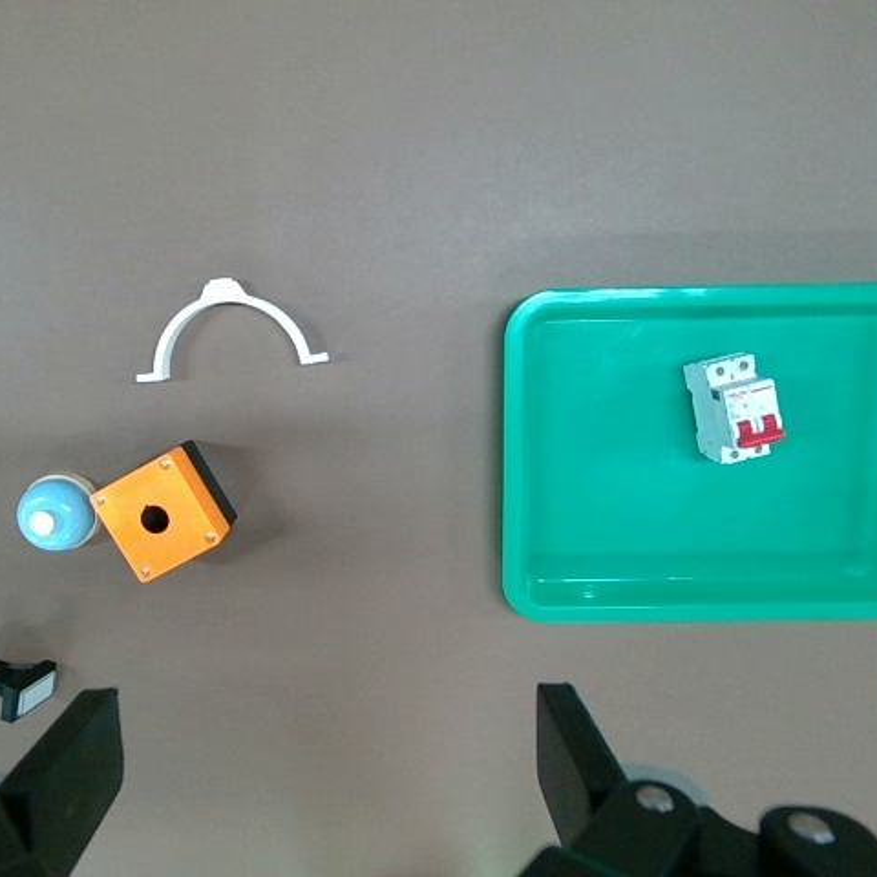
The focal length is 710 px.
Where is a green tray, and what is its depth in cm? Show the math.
Location: (554, 549)
Edge pixels: (727, 285), (727, 620)
Span in pixels = 620 - 285 = 335 px
Real span: about 26.3 cm
Depth = focal length * real span / span in pixels = 710 * 26.3 / 335 = 55.7 cm
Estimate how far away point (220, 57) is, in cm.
52.5
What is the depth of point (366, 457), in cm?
57.9
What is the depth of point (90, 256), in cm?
55.4
